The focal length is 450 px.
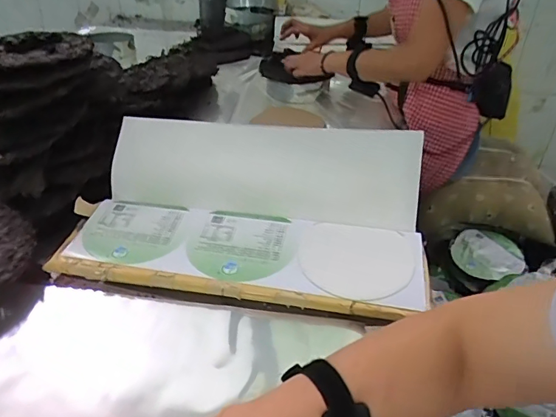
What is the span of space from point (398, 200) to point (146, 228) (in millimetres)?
400

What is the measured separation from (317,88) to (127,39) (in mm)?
897

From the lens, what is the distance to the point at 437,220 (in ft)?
3.887

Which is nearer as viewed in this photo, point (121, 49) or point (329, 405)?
point (329, 405)

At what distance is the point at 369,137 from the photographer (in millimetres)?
707

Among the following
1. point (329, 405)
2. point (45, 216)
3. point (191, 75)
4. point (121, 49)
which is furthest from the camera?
point (121, 49)

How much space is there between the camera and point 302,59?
46.96 inches

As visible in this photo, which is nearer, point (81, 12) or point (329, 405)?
point (329, 405)

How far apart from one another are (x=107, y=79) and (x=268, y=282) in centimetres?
53.4

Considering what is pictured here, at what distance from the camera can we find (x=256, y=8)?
2077 millimetres

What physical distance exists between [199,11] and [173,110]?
4.330ft

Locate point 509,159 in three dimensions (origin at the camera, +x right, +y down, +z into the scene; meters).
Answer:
(0.659, -0.139, 1.325)

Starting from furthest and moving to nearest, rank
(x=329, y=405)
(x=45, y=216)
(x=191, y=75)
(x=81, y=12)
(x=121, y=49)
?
(x=81, y=12) → (x=121, y=49) → (x=191, y=75) → (x=45, y=216) → (x=329, y=405)

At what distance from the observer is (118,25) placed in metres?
2.170

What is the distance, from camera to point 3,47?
0.772 meters

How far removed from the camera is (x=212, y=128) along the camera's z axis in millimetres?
768

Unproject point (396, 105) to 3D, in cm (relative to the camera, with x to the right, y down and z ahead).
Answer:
(30.6, -26.6, 119.0)

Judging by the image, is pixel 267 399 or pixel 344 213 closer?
pixel 267 399

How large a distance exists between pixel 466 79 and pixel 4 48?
3.161 feet

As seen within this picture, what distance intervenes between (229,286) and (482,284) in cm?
70.7

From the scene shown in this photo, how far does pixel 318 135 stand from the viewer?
2.409 ft

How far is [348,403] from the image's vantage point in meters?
0.334

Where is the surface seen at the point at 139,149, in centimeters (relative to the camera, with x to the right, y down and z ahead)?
(-23.6, -10.0, 76.3)
